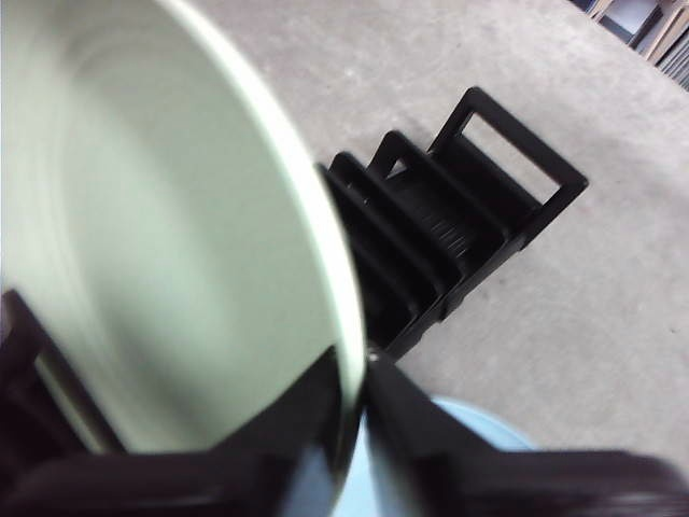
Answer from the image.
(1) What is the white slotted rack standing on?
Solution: The slotted rack is black, not white, and it stands on a greyish surface.
(2) Work out how far pixel (459,203) is from the camera's viewpoint. Tell me briefly.
Solution: It's about 32.0 cm away.
(3) Give me the range from the camera to the rack located at (452,226). Tell me briefly.
Solution: About 32.7 cm from the camera.
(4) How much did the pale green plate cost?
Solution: I can't tell the plate's price from this photo.
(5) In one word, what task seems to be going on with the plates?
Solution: Racking
(6) The green plate located at (162,247) is how far from the camera? Tell me briefly.
Solution: Depth: 16.9 cm.
(7) Are the camera and pixel (120,357) more than 12 cm apart? (Y/N)
Solution: Y
